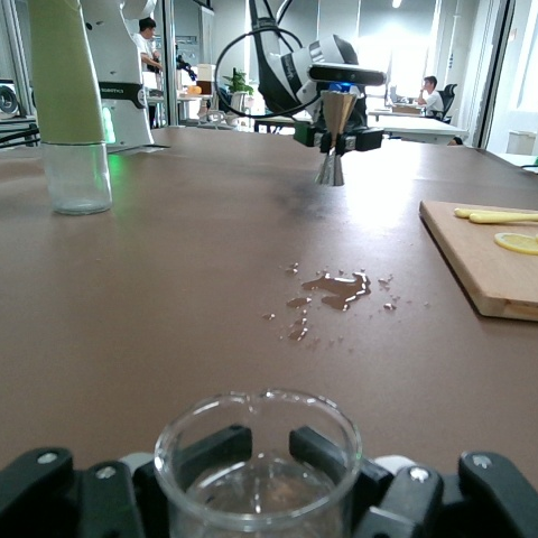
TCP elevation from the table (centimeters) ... 3.4
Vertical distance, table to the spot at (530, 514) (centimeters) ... 7.5
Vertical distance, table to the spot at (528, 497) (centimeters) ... 7.4
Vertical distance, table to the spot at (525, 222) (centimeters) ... 1.9
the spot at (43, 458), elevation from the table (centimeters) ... 7.1
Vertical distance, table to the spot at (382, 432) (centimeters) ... 0.0
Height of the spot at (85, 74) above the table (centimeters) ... 15.8
